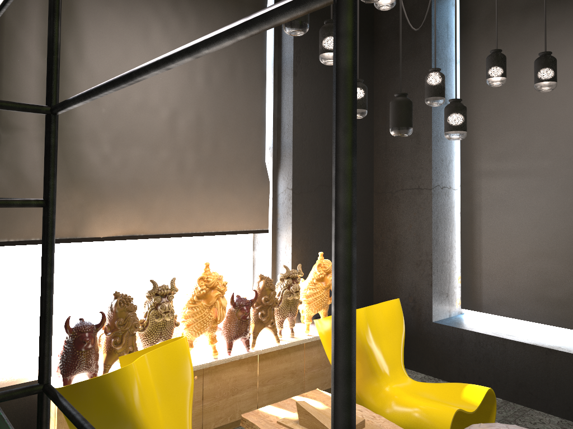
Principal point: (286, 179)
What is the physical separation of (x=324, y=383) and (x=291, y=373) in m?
0.39

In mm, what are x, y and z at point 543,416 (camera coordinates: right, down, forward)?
(1906, 1769, 3668)

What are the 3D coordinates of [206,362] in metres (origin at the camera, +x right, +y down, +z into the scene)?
(-0.53, 1.21, 3.25)

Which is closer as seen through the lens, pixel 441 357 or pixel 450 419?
pixel 450 419

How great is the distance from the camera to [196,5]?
13.1ft

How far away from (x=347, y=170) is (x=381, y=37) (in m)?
5.10

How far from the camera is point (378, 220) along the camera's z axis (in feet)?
16.4

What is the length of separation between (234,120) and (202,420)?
230 centimetres

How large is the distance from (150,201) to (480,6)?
3.52m

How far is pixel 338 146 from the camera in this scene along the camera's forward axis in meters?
0.24

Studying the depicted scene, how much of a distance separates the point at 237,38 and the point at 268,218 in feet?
13.6

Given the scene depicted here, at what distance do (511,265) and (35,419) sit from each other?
388 centimetres

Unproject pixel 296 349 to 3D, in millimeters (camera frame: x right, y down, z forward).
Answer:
(75, 1311, 3795)

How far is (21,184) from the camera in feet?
10.3

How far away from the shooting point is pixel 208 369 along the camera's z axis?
3288 mm

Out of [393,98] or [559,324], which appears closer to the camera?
[559,324]

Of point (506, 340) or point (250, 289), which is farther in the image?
point (250, 289)

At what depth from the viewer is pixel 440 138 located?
15.2ft

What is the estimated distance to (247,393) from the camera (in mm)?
3487

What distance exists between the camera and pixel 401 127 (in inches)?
922

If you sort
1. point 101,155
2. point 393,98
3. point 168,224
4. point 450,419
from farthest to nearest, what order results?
point 393,98, point 168,224, point 101,155, point 450,419

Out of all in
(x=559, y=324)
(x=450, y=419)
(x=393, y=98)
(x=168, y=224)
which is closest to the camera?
(x=450, y=419)

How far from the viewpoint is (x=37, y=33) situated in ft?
10.6
